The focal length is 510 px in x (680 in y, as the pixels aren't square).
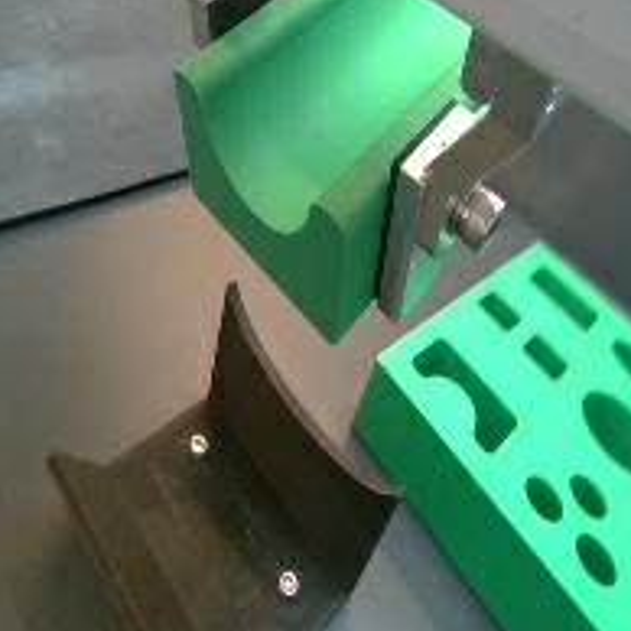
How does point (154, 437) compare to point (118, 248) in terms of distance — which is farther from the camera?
point (118, 248)

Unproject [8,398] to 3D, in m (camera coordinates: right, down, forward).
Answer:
(-0.173, 0.035, 0.277)

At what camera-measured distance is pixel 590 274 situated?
551 mm

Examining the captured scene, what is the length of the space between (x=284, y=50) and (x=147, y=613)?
0.570 ft

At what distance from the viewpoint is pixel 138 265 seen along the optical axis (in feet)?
1.203

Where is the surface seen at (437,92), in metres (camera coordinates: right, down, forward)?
(0.030, -0.042, 0.127)

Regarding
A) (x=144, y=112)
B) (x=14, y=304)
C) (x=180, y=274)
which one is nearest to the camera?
(x=14, y=304)

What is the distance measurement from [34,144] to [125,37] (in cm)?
10.8

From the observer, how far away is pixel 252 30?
142 mm

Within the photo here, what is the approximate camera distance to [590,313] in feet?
1.374

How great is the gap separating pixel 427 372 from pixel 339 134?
0.225 m

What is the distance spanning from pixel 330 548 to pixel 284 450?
4.4 cm

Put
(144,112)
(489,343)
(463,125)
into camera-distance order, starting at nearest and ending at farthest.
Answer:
(463,125), (489,343), (144,112)

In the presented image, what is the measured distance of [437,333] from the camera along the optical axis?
338 mm

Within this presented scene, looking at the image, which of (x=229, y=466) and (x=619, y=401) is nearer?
(x=229, y=466)

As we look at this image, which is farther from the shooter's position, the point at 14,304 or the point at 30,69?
the point at 30,69

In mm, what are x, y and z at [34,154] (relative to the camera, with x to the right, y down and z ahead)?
(-205, -88, 356)

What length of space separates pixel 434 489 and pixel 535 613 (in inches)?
2.64

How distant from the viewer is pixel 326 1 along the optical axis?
151mm

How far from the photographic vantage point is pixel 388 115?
0.149m

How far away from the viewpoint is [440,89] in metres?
0.127

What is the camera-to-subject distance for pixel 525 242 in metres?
0.556

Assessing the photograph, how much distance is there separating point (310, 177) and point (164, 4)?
0.371 meters
